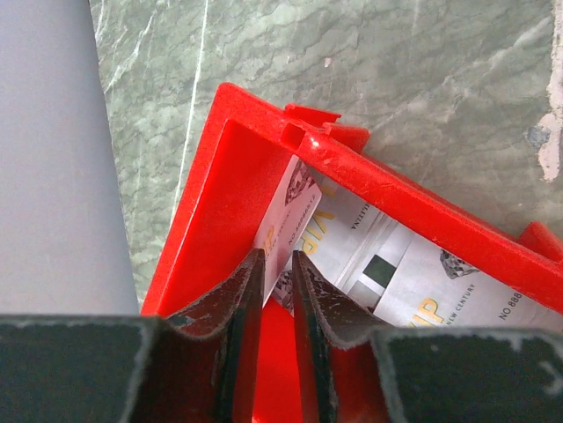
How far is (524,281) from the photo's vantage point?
86 millimetres

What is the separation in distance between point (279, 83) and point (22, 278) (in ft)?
0.754

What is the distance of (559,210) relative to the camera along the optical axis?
0.471ft

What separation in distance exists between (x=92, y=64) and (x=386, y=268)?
0.953ft

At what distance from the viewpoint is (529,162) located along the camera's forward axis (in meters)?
0.146

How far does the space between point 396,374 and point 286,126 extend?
8.1 cm

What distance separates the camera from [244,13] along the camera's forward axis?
198mm

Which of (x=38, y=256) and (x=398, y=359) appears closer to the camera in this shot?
(x=398, y=359)

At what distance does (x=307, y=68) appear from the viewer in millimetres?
185

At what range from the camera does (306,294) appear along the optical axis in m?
0.098

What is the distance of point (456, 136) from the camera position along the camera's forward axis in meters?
0.157

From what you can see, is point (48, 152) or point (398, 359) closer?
point (398, 359)

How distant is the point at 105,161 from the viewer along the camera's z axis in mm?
300

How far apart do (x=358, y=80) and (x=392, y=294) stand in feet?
0.354

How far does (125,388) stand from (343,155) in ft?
0.257

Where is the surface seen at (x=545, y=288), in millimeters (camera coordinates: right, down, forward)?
(66, 19, 85)

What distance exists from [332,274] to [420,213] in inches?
3.94

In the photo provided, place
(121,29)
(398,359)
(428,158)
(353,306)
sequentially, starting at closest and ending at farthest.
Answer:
(398,359)
(353,306)
(428,158)
(121,29)

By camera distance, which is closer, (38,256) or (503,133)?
(503,133)

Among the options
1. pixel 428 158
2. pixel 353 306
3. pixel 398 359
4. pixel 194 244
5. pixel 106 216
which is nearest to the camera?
pixel 398 359

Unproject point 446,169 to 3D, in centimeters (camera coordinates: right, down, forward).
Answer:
(7.8, -2.1, 16.2)

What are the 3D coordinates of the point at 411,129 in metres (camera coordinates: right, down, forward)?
(0.063, -0.040, 0.166)

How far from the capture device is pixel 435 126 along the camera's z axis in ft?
0.527
